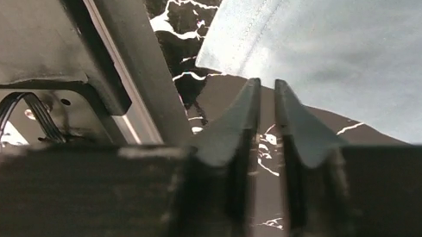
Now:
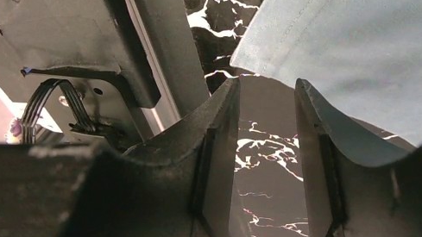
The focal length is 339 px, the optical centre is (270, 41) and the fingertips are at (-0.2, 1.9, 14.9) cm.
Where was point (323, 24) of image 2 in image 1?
[281, 20]
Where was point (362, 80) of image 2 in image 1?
[323, 72]
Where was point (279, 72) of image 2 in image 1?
[244, 69]
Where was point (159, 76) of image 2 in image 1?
[128, 82]
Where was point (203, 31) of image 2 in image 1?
[167, 34]
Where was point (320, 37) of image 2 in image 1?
[280, 33]
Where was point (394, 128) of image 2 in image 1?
[360, 116]
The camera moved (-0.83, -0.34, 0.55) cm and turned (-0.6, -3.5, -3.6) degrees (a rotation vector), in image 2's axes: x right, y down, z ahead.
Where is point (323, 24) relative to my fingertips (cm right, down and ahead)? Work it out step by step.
In image 1: (281, 20)
Lens distortion: small
Corrected for the turn = (281, 20) rotated by (0.6, 3.5, 3.6) degrees = (303, 18)
Shift in x = 303 − 323 = -20 px
Pixels from centre = 303 − 270 = 33 px
Depth = (focal length × move right − pixels from centre × move ahead) ÷ shift = (339 × (-0.83) − 33 × 0.55) ÷ (-20) = (-281.37 − 18.15) ÷ (-20) = -299.52 ÷ (-20) = 15.0 cm
Right of the camera = (x − centre x) × depth ÷ focal length = (323 − 270) × 15.0 ÷ 339 = 2.3 cm
Down from the camera = (y − centre y) × depth ÷ focal length = (24 − 41) × 15.0 ÷ 339 = -0.8 cm
From the fingertips = (right, down, depth) − fingertips = (2.3, -0.8, 15.0) − (-0.2, 1.9, 14.9) = (2.5, -2.7, 0.1) cm
Would closing now pinch that exact spot? no
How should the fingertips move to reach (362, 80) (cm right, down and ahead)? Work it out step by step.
In image 1: (323, 72)
Lens distortion: small
Corrected for the turn = (323, 72) rotated by (0.6, 3.5, 3.6) degrees = (342, 73)
Shift in x = 342 − 362 = -20 px
Pixels from centre = 342 − 270 = 72 px
Depth = (focal length × move right − pixels from centre × move ahead) ÷ shift = (339 × (-0.83) − 72 × 0.55) ÷ (-20) = (-281.37 − 39.6) ÷ (-20) = -320.97 ÷ (-20) = 16.0 cm
Right of the camera = (x − centre x) × depth ÷ focal length = (362 − 270) × 16.0 ÷ 339 = 4.3 cm
Down from the camera = (y − centre y) × depth ÷ focal length = (80 − 41) × 16.0 ÷ 339 = 1.8 cm
From the fingertips = (right, down, depth) − fingertips = (4.3, 1.8, 16.0) − (-0.2, 1.9, 14.9) = (4.5, -0.1, 1.1) cm
Would closing now pinch that exact spot? maybe
